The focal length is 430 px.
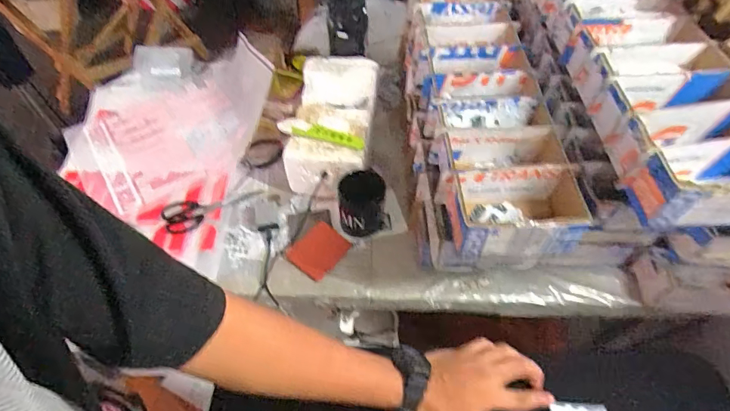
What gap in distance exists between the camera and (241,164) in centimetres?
87.9

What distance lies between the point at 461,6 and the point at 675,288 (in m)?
0.606

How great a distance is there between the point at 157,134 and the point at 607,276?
0.936 metres

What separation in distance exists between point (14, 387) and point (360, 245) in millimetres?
560

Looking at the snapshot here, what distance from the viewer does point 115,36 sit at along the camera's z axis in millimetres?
2450

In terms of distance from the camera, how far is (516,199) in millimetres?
621

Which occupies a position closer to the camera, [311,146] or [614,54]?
[614,54]

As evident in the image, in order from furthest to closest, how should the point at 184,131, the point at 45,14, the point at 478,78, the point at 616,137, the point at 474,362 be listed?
1. the point at 45,14
2. the point at 184,131
3. the point at 478,78
4. the point at 616,137
5. the point at 474,362

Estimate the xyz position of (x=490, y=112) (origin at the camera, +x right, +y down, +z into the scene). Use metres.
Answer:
(0.193, -0.144, 0.660)

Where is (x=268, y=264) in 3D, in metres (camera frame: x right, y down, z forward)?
(-0.168, 0.102, 0.746)

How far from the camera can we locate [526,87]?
2.230 feet

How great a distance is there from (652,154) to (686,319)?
45.4cm

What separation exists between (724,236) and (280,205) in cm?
69.3

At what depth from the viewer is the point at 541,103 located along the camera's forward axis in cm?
64.5

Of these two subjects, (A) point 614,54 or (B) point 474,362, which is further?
(A) point 614,54

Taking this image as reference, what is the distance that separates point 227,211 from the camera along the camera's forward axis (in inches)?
31.90

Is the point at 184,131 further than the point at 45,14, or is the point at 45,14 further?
the point at 45,14

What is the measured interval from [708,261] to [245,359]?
65.9 cm

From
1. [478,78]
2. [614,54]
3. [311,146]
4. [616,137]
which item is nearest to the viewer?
[616,137]

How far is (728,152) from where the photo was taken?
495 mm

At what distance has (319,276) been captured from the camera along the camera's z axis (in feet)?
2.376

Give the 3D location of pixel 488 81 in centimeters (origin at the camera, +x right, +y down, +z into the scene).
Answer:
(19.8, -19.8, 68.6)

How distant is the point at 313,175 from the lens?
0.777 metres
